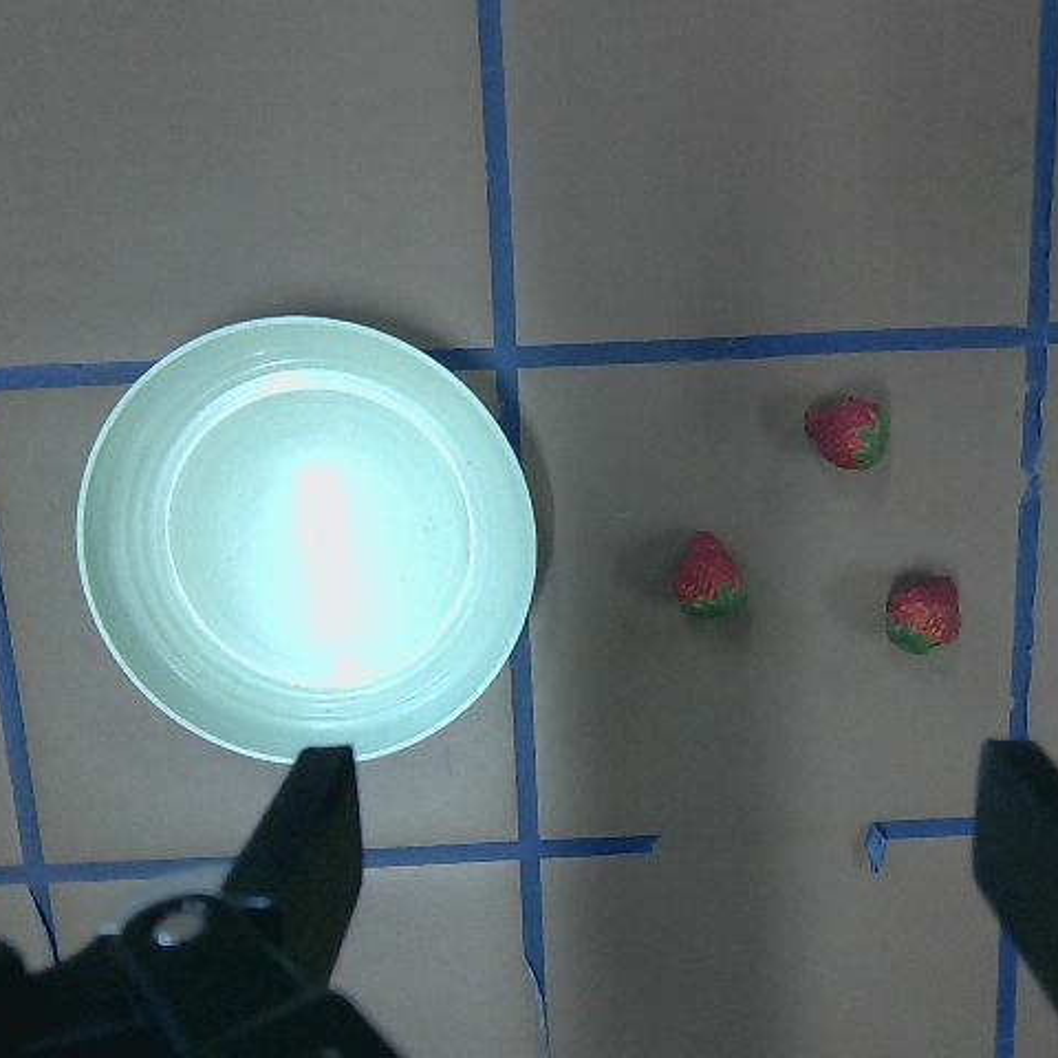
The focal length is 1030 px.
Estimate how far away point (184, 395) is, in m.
0.438
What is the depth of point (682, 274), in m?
0.449
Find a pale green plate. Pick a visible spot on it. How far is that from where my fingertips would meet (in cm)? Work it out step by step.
Where the fingertips would meet: pixel (664, 774), depth ≈ 15.9 cm
Pale green plate: pixel (305, 516), depth ≈ 46.0 cm
Forward = object depth - fingertip depth = 46.0 - 15.9 = 30.1 cm
Right of the fingertips ≈ -13.8 cm
Down from the fingertips ≈ -4.2 cm
Total distance = √(forward² + right² + down²) = √(30.1² + (-13.8)² + (-4.2)²) = 33.4 cm
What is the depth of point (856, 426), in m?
0.435
